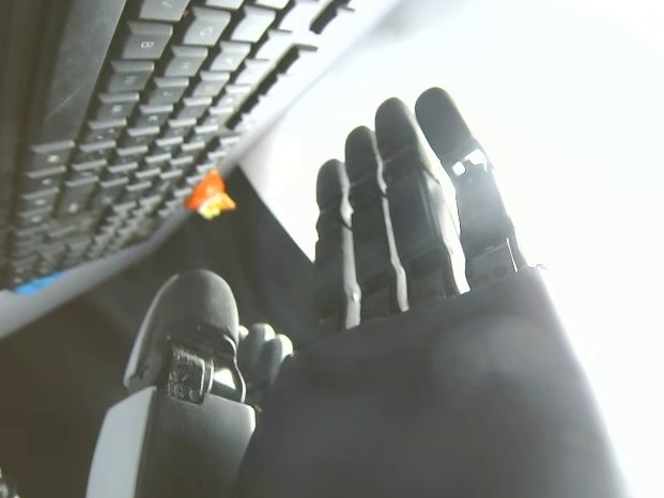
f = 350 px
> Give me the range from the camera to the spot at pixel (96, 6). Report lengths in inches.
Approximately 3.9 in
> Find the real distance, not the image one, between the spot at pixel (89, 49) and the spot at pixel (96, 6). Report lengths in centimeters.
Approximately 1.7 cm
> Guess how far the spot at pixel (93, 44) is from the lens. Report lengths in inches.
Approximately 4.4 in
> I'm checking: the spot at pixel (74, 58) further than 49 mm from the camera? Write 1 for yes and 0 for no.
1
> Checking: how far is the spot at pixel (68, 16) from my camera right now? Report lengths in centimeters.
Approximately 9.8 cm
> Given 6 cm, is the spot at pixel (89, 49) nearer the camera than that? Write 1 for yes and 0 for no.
0
